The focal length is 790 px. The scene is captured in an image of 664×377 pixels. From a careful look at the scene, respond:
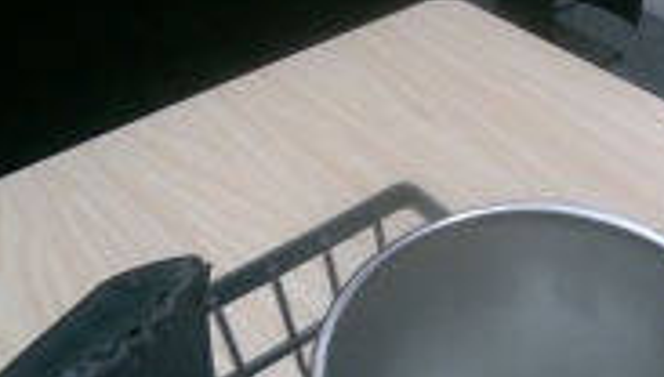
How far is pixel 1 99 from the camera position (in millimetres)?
980

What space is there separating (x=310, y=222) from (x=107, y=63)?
0.701m

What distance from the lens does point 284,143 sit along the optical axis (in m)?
0.475

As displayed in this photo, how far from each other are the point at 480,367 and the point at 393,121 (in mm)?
291

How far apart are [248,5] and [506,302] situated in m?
1.006

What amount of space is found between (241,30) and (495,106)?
2.408ft

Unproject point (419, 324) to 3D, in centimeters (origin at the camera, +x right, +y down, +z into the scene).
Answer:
(2.1, 3.2, 18.4)

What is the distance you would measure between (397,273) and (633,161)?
0.955 feet

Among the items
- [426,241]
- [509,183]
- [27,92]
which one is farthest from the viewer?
[27,92]

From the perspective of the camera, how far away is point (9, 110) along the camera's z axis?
38.98 inches

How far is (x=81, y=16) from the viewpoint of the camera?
995 millimetres

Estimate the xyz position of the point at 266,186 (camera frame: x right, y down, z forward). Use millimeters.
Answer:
(-34, 0, 446)

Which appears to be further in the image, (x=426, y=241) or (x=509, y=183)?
(x=509, y=183)

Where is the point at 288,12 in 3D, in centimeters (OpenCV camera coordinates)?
(-5.8, -25.6, 119.5)

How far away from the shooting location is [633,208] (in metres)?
0.389

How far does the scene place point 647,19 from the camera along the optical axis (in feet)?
5.809

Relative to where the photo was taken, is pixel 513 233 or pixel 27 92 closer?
pixel 513 233

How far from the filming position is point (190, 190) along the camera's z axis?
45.3 centimetres

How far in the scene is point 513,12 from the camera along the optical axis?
1.586 m

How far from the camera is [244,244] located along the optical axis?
0.411 m

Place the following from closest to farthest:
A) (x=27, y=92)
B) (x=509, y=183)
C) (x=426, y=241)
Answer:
(x=426, y=241) → (x=509, y=183) → (x=27, y=92)

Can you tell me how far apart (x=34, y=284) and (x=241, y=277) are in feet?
0.683
